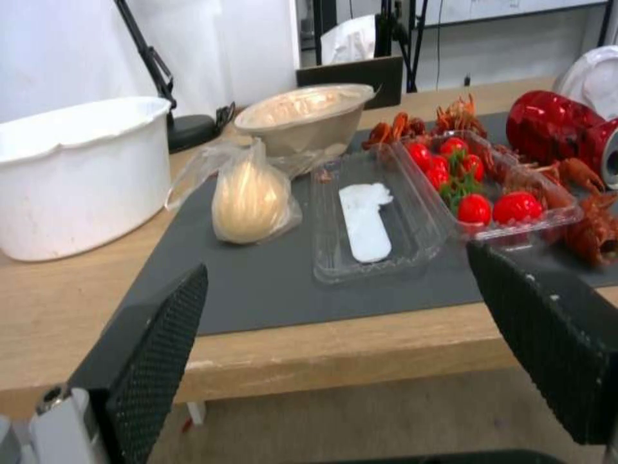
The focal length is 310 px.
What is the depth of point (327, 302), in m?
0.24
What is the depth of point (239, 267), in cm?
28.5
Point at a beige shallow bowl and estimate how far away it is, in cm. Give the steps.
Location: (322, 120)
Opposite edges: (235, 124), (359, 119)
Apparent size = √((359 - 235)² + (124 - 119)²) = 124 px
Actual size ≈ 16.5 cm
Depth = focal length · actual size / apparent size = 310 · 16.5 / 124 = 41.2 cm
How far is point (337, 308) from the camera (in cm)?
23.2
